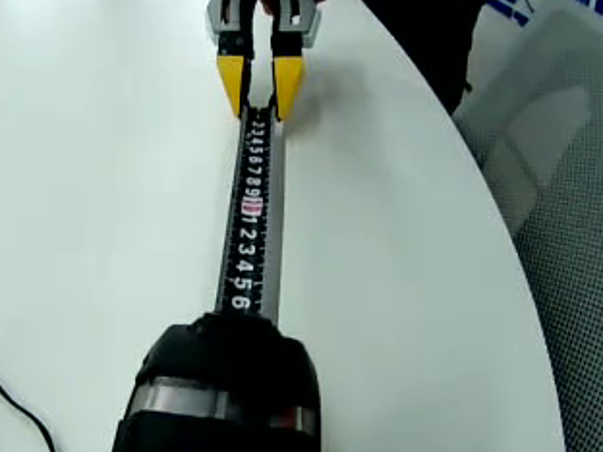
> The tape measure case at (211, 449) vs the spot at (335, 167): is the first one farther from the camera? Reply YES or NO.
NO
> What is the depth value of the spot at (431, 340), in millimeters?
195 millimeters or so.
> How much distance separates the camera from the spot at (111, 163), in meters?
Somewhere near 0.258 meters.
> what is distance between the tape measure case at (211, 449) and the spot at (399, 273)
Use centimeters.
approx 17.1 centimeters
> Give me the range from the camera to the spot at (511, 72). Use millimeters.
Around 359 millimeters.
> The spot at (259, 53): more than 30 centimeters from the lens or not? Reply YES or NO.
YES
